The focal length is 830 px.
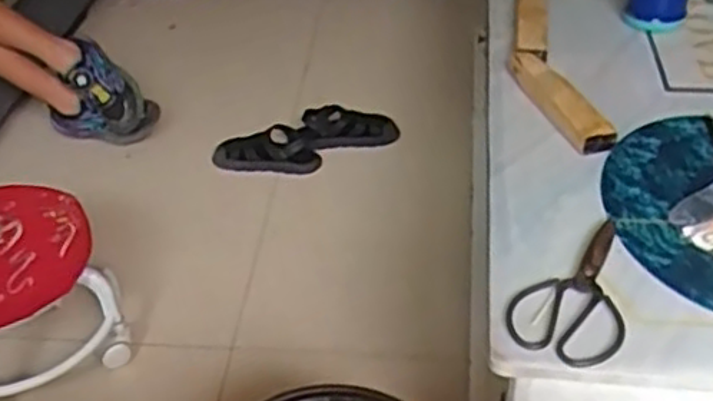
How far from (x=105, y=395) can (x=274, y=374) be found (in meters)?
0.253

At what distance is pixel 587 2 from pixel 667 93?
28.2cm

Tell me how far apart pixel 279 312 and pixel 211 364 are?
141 millimetres

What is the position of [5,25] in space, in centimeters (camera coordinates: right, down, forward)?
(-63.6, -31.7, 148.3)

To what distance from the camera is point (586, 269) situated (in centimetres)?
80.2

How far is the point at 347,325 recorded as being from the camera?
1266mm

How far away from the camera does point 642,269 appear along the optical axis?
81.3 cm

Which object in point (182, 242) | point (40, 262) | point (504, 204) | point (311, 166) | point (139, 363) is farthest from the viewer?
point (311, 166)

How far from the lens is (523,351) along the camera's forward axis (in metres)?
0.725

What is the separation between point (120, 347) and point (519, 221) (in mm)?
656

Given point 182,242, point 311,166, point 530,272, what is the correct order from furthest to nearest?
1. point 311,166
2. point 182,242
3. point 530,272

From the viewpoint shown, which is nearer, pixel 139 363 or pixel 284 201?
pixel 139 363

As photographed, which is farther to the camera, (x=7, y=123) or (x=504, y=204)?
(x=7, y=123)

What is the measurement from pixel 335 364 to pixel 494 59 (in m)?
0.490

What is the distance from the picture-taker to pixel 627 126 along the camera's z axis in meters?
1.034

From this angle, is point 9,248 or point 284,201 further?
point 284,201

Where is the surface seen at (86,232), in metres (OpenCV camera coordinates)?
(-0.381, 0.045, 1.154)

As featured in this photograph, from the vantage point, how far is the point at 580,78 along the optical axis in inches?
45.50

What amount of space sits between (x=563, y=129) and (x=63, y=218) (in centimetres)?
69.2

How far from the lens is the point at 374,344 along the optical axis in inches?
48.26

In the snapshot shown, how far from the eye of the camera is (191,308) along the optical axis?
135.0 centimetres

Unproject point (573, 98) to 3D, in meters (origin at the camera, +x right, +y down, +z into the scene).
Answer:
(0.261, -0.123, 1.030)

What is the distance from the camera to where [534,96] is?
107.6cm
